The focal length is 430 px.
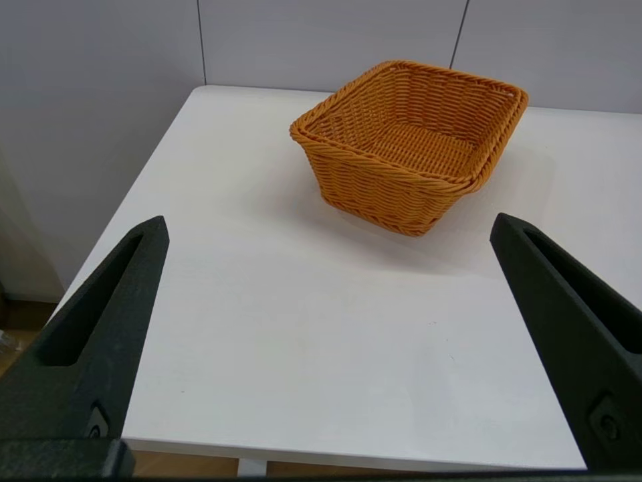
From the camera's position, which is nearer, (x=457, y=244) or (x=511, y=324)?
(x=511, y=324)

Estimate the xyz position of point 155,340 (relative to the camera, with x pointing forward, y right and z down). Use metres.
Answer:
(0.329, -0.129, 0.077)

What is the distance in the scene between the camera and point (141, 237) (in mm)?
104

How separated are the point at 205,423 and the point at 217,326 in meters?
0.08

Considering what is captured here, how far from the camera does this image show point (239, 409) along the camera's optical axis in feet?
0.96

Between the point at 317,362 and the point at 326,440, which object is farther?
the point at 317,362

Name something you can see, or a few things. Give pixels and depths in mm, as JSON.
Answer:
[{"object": "orange-tan basket", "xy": [410, 144], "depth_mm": 597}]

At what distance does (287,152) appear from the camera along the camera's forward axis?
22.46 inches

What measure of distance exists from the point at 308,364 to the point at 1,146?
0.82 metres

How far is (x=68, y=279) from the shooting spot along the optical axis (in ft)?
3.43

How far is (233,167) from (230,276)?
0.626 feet

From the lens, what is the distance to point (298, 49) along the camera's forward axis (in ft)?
2.30

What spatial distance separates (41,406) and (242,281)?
32.3 cm

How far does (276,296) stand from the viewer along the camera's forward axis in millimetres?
375

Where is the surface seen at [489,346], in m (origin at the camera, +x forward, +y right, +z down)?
(0.356, 0.137, 0.086)

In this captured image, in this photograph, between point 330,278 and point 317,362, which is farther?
point 330,278

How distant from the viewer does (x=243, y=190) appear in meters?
0.49

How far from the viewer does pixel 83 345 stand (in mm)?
80
